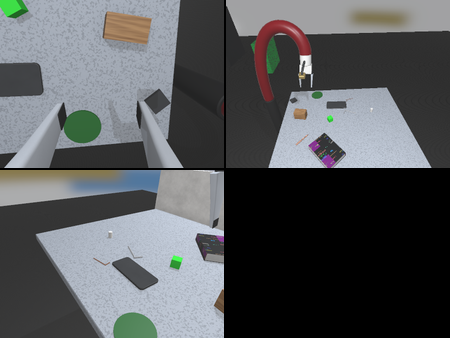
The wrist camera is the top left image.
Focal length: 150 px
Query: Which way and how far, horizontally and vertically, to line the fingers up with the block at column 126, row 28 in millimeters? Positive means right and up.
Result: 38, 45
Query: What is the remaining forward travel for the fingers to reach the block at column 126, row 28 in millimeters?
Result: 170
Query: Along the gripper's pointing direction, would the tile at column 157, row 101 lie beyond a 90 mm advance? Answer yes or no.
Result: yes
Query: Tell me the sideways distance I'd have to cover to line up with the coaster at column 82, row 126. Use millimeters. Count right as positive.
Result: -60
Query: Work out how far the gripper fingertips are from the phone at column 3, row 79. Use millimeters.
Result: 289
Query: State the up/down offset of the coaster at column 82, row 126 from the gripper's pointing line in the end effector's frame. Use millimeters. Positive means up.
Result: -190
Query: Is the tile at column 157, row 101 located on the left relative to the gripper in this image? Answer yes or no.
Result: no
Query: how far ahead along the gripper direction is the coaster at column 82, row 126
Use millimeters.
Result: 175
